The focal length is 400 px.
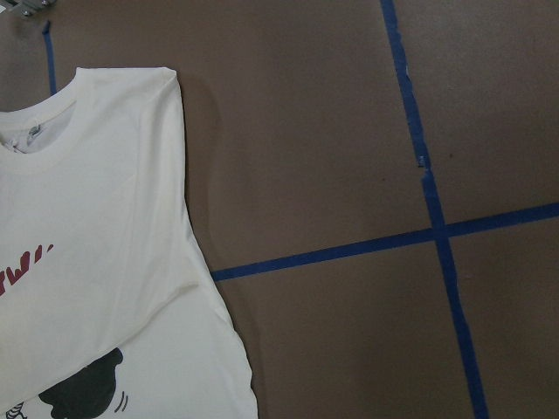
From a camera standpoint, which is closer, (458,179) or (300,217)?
(458,179)

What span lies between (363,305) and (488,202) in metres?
0.127

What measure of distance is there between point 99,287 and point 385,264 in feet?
1.019

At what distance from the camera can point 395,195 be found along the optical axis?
33.3cm

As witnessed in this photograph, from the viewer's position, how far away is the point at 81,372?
446mm

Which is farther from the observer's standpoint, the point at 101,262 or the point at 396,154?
the point at 101,262

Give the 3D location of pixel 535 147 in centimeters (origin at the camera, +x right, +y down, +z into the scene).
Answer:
(18.8, -4.5, 29.7)

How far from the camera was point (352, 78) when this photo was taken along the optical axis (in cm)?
35.5

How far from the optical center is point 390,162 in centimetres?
33.6

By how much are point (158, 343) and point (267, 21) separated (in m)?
0.337

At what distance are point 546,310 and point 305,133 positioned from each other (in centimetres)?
23.3

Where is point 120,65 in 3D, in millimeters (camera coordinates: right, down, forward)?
(-184, -163, 462)

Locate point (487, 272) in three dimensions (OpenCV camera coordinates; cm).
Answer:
(15.5, 4.9, 30.3)

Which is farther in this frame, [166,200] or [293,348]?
[166,200]

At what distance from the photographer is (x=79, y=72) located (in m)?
0.484

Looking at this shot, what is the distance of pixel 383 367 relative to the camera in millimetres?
326

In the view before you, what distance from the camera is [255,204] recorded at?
382 millimetres

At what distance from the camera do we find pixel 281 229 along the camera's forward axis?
0.369 metres

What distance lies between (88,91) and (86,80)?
1.4 cm

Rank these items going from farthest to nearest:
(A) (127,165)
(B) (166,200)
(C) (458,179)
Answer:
(A) (127,165)
(B) (166,200)
(C) (458,179)

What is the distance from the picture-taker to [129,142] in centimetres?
44.8

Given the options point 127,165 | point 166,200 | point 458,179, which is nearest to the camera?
point 458,179

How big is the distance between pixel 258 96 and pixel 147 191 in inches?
6.16
